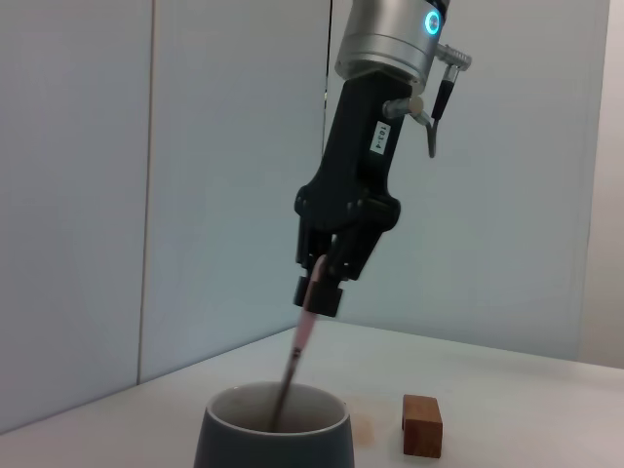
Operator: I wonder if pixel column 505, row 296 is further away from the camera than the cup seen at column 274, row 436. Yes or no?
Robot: Yes
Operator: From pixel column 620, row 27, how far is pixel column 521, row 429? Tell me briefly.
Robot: Just about 132.5 centimeters.
